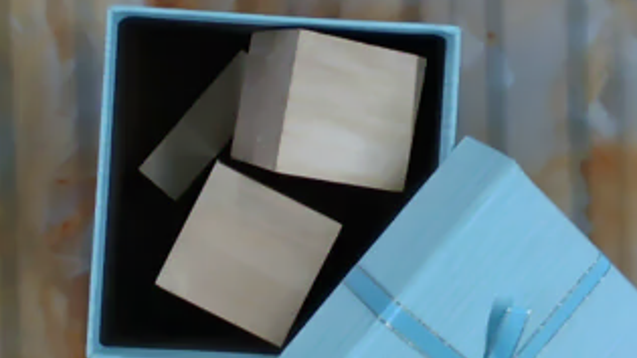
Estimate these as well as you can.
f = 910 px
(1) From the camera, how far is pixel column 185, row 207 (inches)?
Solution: 16.9 in
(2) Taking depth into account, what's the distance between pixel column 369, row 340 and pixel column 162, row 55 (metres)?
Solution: 0.167 m
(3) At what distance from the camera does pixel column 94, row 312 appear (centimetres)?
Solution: 37.5 cm
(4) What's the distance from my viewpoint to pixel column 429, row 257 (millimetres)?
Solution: 355 mm
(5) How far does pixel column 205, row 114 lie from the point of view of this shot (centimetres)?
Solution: 42.5 cm
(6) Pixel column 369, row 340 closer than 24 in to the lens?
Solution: yep
